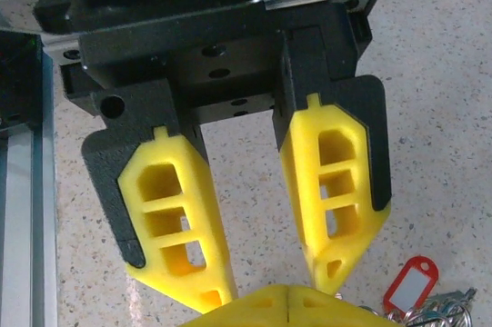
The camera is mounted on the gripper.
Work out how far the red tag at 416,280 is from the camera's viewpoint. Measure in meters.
0.240 m or so.
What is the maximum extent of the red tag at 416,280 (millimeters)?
Roughly 41 mm.
